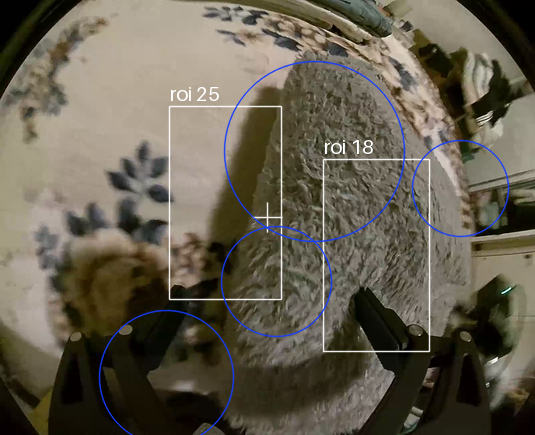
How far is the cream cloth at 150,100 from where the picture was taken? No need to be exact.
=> approx. 11 centimeters
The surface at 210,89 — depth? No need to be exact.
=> approx. 13 centimeters
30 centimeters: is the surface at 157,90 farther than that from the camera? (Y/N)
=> N
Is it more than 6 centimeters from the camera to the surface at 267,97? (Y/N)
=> Y
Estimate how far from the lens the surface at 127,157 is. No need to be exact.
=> approx. 10 centimeters
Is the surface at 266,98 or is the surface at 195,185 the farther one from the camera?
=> the surface at 266,98
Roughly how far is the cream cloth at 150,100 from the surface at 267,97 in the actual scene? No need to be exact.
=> approx. 9 centimeters
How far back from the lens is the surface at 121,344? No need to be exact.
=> approx. 5 centimeters
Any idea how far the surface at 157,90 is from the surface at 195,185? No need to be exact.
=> approx. 9 centimeters
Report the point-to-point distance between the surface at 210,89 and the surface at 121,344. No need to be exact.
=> approx. 17 centimeters
